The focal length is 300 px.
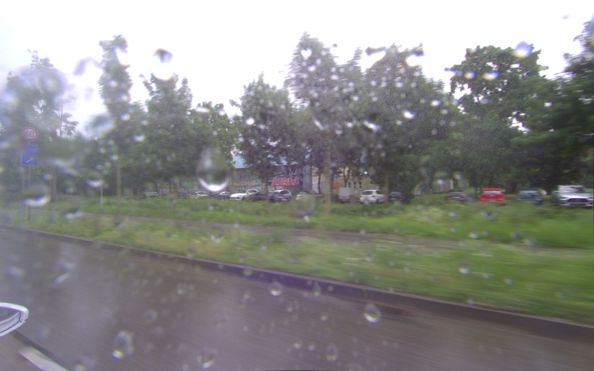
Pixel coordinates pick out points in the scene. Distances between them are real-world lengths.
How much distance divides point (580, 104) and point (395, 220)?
1013 centimetres

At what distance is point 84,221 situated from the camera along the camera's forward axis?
37.7 ft

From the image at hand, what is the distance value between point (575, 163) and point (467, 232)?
25117 millimetres

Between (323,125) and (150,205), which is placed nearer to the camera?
(323,125)

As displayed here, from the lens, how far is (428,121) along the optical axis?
17314 millimetres

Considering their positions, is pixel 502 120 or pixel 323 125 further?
pixel 502 120

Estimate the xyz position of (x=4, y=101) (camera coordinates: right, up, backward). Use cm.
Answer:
(-1524, 448, -1580)

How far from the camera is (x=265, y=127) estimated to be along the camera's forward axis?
74.0 feet

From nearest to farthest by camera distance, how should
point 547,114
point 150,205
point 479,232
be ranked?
point 479,232, point 547,114, point 150,205

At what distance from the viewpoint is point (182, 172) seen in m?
17.9

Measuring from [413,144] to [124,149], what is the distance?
47.8 feet

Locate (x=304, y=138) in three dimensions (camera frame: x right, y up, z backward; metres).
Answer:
(0.28, 1.97, -11.76)

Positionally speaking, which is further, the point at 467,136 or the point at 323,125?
the point at 467,136

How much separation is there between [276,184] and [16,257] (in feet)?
133

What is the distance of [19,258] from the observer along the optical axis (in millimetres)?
6969

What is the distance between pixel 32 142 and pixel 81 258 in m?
13.5

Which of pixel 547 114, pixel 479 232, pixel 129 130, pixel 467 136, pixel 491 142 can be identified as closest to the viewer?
pixel 479 232

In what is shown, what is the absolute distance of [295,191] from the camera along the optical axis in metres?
45.2

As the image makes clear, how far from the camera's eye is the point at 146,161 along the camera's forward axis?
1675 centimetres

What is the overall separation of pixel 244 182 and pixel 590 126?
4346 centimetres

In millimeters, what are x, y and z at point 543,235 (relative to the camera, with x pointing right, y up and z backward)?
(6508, -1134, -8045)

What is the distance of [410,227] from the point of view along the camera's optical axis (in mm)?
10156

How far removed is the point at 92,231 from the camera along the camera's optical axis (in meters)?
10.3
